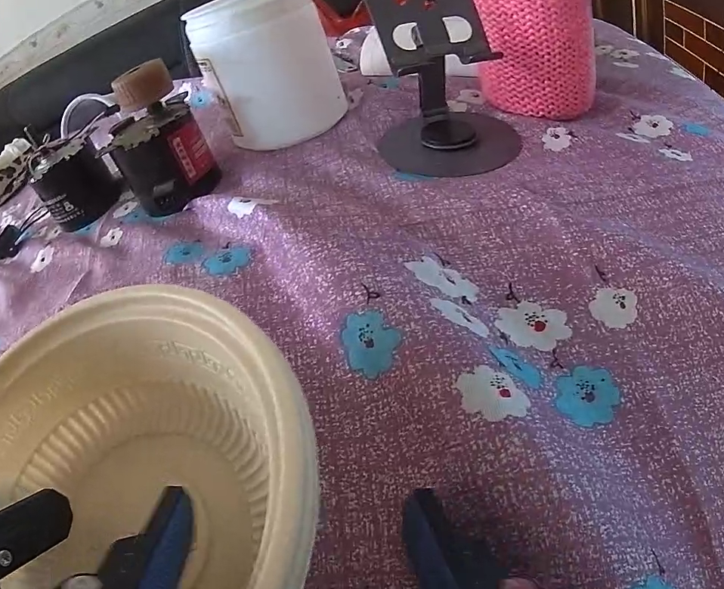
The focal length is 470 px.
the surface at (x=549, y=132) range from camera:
9.8 inches
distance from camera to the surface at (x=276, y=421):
3.7 inches
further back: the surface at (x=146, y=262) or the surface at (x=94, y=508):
the surface at (x=146, y=262)
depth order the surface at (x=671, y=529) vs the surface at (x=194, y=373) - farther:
the surface at (x=194, y=373)
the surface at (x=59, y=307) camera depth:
8.9 inches
